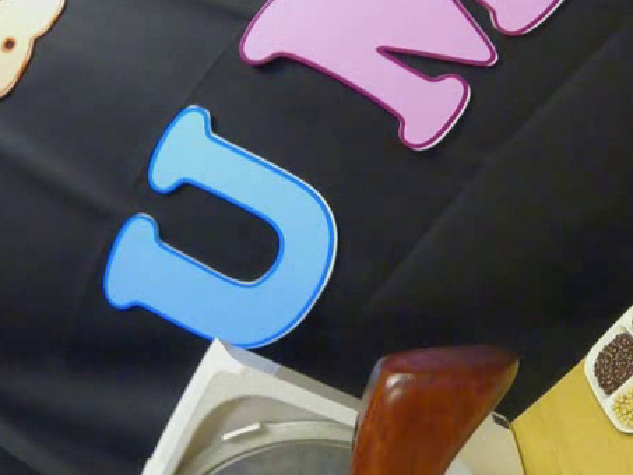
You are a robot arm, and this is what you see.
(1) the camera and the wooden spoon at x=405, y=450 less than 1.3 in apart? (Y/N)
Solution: N
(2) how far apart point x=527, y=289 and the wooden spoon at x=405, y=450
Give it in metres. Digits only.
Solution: 0.546
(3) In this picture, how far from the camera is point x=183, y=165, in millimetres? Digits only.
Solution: 586
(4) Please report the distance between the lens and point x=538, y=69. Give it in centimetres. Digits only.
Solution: 47.6
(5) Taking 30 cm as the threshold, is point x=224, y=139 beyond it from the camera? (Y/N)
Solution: Y
